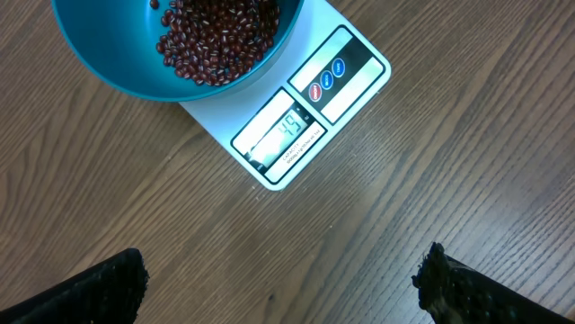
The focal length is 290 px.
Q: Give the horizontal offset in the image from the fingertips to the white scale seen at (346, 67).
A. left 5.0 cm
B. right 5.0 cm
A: B
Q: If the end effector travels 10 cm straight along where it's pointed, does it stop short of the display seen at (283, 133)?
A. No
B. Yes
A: B
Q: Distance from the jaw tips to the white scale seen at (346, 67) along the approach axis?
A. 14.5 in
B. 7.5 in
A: B
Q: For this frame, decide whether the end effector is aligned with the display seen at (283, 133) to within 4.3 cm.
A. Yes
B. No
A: A
